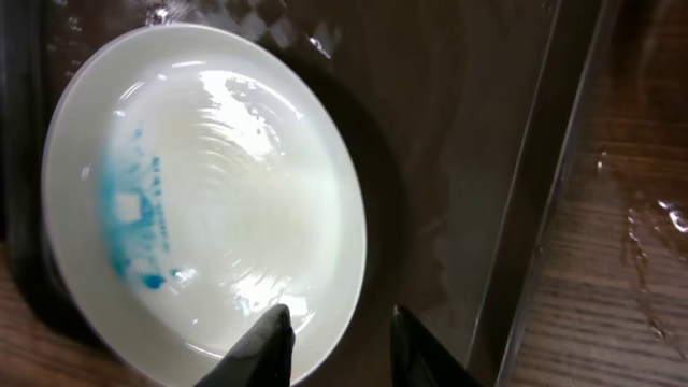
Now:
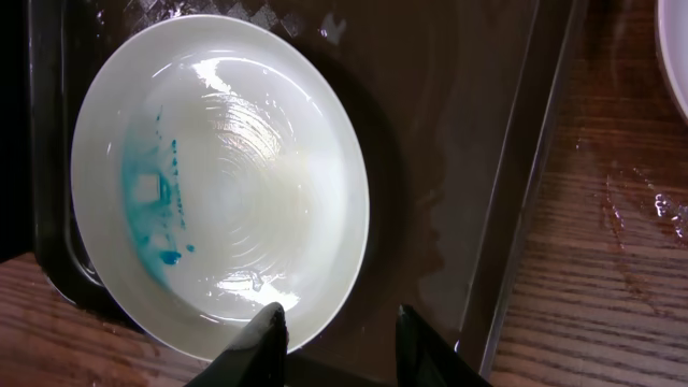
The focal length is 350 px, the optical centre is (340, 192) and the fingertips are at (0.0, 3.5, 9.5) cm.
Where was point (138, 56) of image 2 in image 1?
[114, 67]
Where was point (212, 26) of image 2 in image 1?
[193, 36]
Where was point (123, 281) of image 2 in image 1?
[104, 305]
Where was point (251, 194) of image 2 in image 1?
[239, 214]
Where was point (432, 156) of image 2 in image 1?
[436, 181]
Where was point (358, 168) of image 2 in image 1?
[354, 191]
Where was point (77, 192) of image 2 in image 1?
[53, 215]
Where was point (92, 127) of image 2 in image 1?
[67, 143]
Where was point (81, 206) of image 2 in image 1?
[56, 229]
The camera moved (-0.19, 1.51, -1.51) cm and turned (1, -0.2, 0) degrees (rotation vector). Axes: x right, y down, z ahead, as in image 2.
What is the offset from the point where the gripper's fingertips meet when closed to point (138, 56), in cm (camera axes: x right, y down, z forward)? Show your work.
Same point in image 1: (114, 67)
Lens distortion: small
Without the rotation = (114, 67) rotated by (-1, 0.2, 0) degrees = (117, 74)
Shift in x = 117 - 138 = -21 px
Pixels from centre = 117 - 340 = -223 px
Depth = (focal length * move right - pixels from centre * move ahead) / shift = (350 * (-0.19) - (-223) * (-1.51)) / (-21) = (-66.5 - 336.73) / (-21) = -403.23 / (-21) = 19.2 cm
Right of the camera ~ -11.3 cm
Down from the camera ~ -7.5 cm
Offset = (right, down, depth) - fingertips = (-11.3, -7.5, 19.2) - (0.0, 3.5, 9.5) = (-11.3, -11.0, 9.7) cm
Would the fingertips close on that exact spot? no
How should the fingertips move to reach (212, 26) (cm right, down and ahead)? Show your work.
Same point in image 1: (193, 36)
Lens distortion: small
Without the rotation = (193, 36) rotated by (-1, 0.2, 0) degrees = (196, 43)
Shift in y = 43 - 26 = 17 px
Pixels from centre = 43 - 192 = -149 px
Depth = (focal length * move down - pixels from centre * move ahead) / shift = (350 * 1.51 - (-149) * (-1.51)) / 17 = (528.5 - 224.99) / 17 = 303.51 / 17 = 17.9 cm
Right of the camera = (x - centre x) * depth / focal length = (212 - 340) * 17.9 / 350 = -6.5 cm
Down from the camera = (y - centre y) * depth / focal length = (26 - 192) * 17.9 / 350 = -8.5 cm
Offset = (right, down, depth) - fingertips = (-6.5, -8.5, 17.9) - (0.0, 3.5, 9.5) = (-6.5, -12.0, 8.4) cm
Would the fingertips close on that exact spot? no
